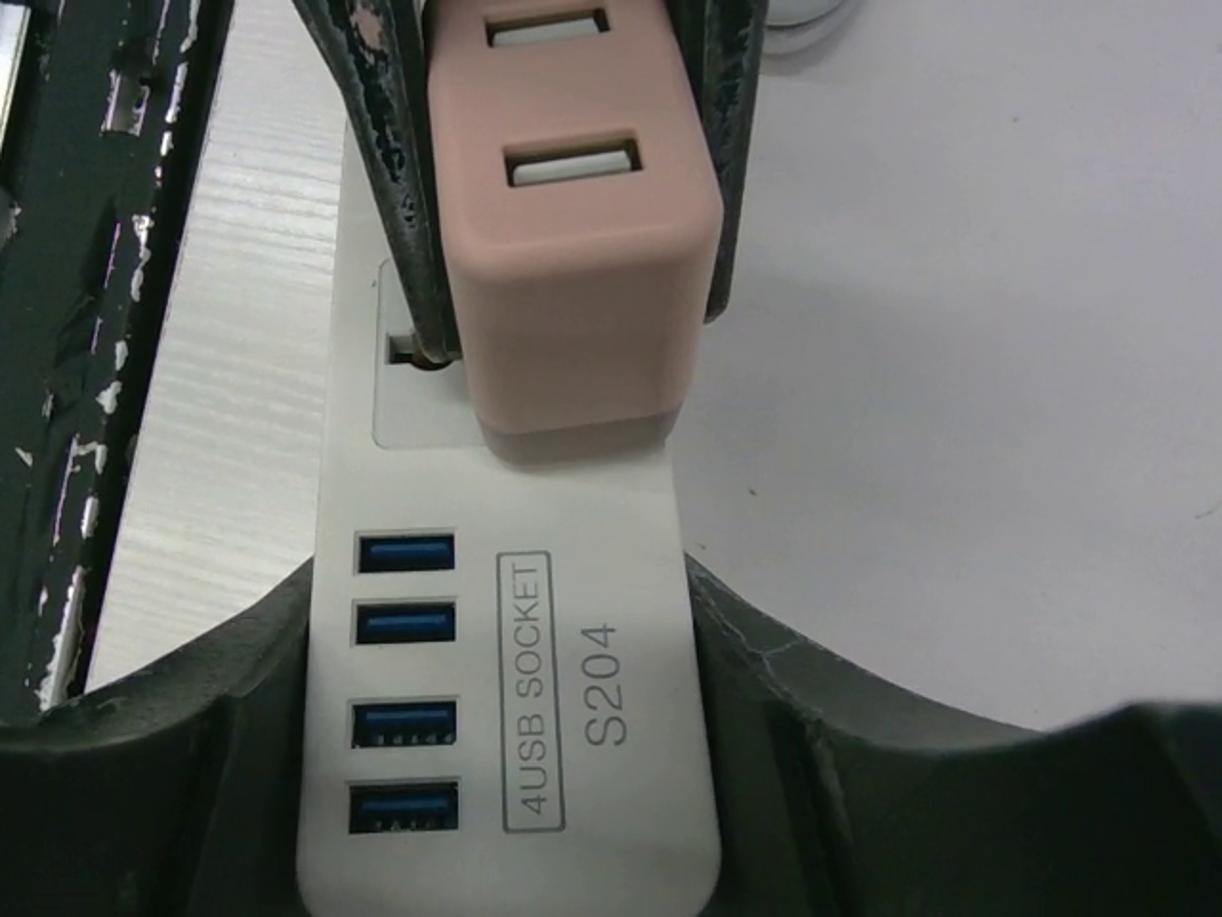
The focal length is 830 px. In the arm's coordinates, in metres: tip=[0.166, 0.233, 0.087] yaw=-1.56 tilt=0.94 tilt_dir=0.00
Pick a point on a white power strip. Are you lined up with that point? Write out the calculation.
White power strip: at (508, 791)
Where the gripper would land, going straight down: (504, 554)
Gap right in the picture ≈ 0.001 m
Gap up in the picture ≈ -0.024 m
Picture right, in the arm's axes = (cos(yaw), sin(yaw)) = (cos(-1.56), sin(-1.56)) = (0.011, -1.000)
Picture up, in the arm's axes = (-sin(yaw), cos(yaw)) = (1.000, 0.011)
Move = gap right × picture right + gap up × picture up = 0.001 × (0.011, -1.000) + (-0.024) × (1.000, 0.011) = (-0.024, -0.001) m
Target = tip + move = (0.166, 0.233) + (-0.024, -0.001) = (0.142, 0.232) m
Distance to move = √((-0.024)² + (-0.001)²) = 0.024 m
Lined up (within 0.02 m)? 0.024 ≥ 0.02, so no
